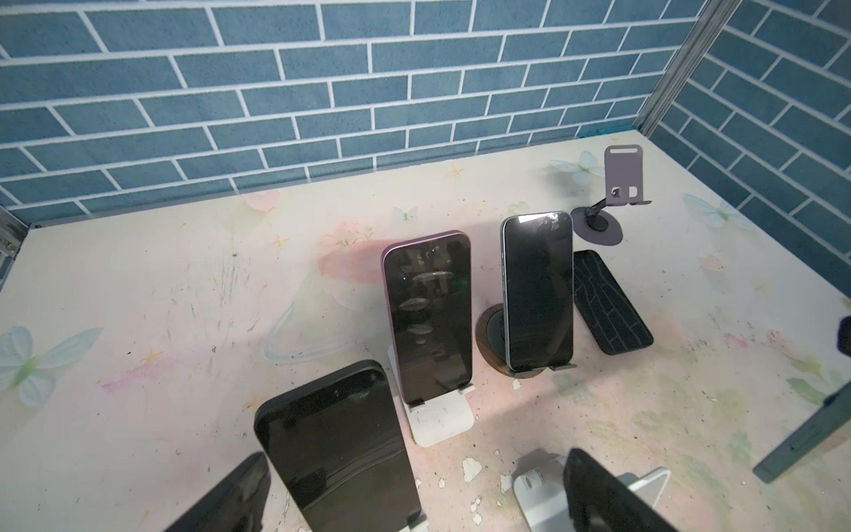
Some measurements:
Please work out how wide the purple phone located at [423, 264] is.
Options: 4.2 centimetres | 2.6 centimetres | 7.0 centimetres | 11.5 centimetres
7.0 centimetres

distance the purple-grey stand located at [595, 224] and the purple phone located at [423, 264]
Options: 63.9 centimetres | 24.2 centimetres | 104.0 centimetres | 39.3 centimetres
39.3 centimetres

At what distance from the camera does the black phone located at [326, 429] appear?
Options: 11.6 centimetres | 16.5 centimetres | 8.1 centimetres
16.5 centimetres

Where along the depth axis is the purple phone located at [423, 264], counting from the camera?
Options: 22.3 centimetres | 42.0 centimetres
22.3 centimetres

